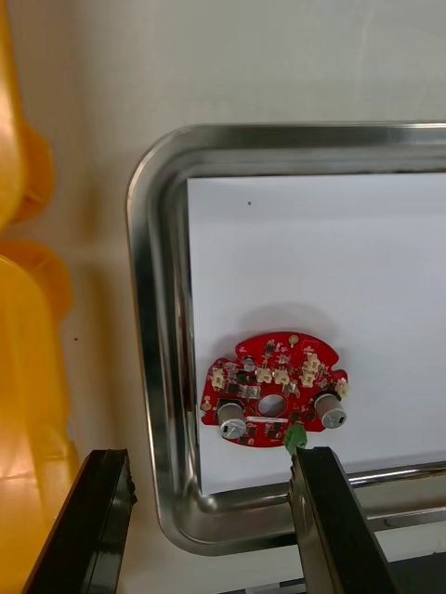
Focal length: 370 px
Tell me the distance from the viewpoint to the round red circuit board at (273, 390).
22.8 centimetres.
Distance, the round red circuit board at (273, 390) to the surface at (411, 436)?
12.1 centimetres.
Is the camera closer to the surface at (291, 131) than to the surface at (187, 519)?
Yes.
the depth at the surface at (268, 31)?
18.8 centimetres.
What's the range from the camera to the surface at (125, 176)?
19.6 centimetres.
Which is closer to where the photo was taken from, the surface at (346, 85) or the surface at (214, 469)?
The surface at (346, 85).
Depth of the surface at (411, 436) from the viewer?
26.4 centimetres.
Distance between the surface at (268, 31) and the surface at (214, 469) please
26.5 centimetres.
